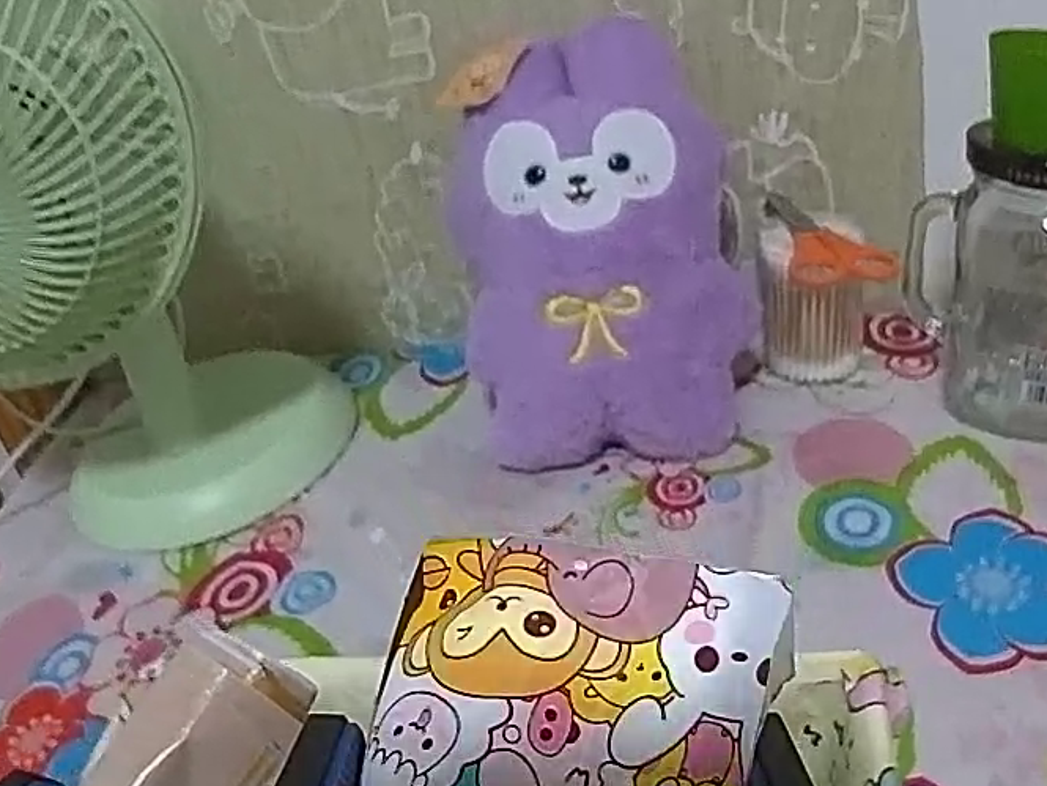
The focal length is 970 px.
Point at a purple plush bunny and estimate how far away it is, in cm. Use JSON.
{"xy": [588, 251], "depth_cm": 42.4}
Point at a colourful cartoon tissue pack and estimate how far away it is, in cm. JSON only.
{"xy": [550, 758], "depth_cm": 10.6}
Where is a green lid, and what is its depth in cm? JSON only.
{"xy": [1046, 95], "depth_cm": 33.6}
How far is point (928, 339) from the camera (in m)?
0.51
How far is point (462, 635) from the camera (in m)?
0.12
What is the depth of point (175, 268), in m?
0.38
